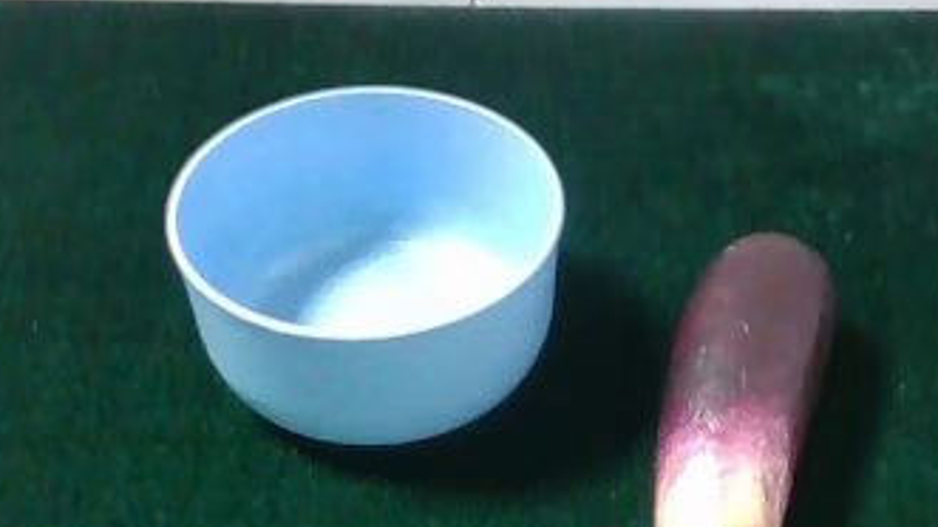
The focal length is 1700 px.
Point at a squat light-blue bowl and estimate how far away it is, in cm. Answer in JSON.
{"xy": [366, 256], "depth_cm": 54.7}
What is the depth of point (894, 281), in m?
0.545
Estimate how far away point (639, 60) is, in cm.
62.9
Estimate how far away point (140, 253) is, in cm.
56.0
